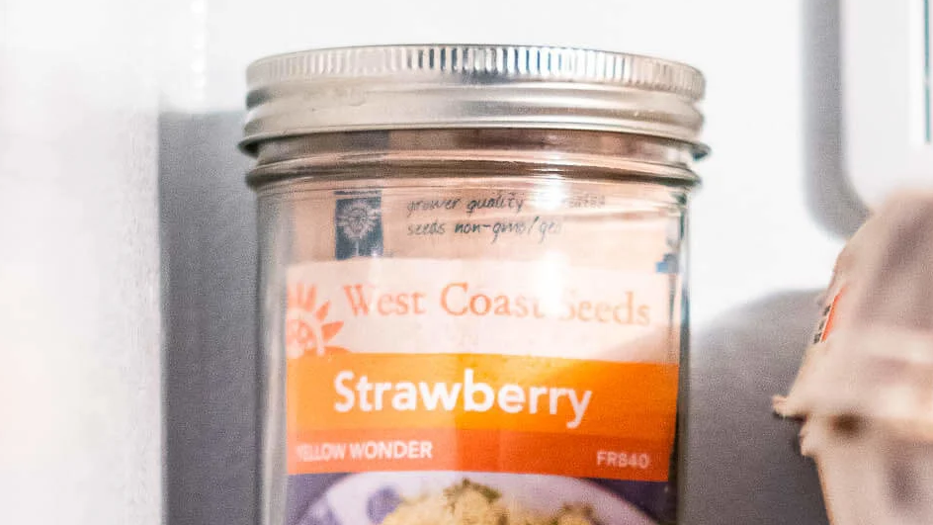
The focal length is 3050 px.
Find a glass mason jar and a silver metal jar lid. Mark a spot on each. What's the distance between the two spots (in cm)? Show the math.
Glass mason jar: at (472, 509), depth ≈ 58.1 cm
Silver metal jar lid: at (472, 90), depth ≈ 57.9 cm
Difference in the image plane ≈ 7.9 cm
Depth difference = 58.1 - 57.9 = 0.2 cm
Straight-line distance = sqrt(difference in the image plane^2 + depth difference^2) = sqrt(7.9^2 + 0.2^2) = 7.9 cm
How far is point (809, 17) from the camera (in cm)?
66.0
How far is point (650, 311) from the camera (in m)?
0.590
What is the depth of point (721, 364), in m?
0.664
